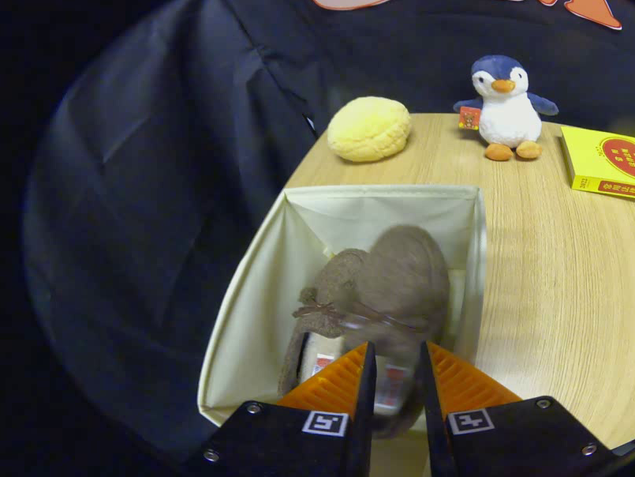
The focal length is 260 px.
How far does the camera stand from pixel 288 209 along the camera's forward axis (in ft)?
0.952

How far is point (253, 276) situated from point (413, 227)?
0.167 metres

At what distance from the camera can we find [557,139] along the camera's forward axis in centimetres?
32.3

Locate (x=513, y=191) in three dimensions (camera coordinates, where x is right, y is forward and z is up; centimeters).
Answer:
(30.7, 32.0, 9.2)

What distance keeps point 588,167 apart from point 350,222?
16.04 inches

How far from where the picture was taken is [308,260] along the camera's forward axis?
0.323 meters

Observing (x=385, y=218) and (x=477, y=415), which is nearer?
(x=477, y=415)

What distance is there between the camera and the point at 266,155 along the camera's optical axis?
0.873 metres

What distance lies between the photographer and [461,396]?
7.1 cm

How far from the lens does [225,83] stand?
665 millimetres

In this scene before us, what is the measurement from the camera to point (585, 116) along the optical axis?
0.990 feet

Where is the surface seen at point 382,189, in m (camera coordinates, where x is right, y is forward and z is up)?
(0.055, 0.218, 0.049)

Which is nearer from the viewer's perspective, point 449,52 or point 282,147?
point 449,52

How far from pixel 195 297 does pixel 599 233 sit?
1.035m

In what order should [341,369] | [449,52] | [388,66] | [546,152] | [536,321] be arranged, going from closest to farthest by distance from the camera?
[341,369], [536,321], [546,152], [449,52], [388,66]

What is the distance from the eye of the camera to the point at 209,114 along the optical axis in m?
0.712

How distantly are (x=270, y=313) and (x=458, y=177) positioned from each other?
0.379 m

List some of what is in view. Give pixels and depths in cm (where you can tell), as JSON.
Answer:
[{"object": "upright penguin toy", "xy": [507, 110], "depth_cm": 29.5}, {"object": "open cream fabric storage box", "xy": [249, 319], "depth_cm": 24.6}, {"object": "yellow book", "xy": [624, 165]}, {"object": "yellow plush bun", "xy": [367, 129], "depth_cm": 41.8}, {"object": "wooden table", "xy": [595, 303], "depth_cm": 17.5}]
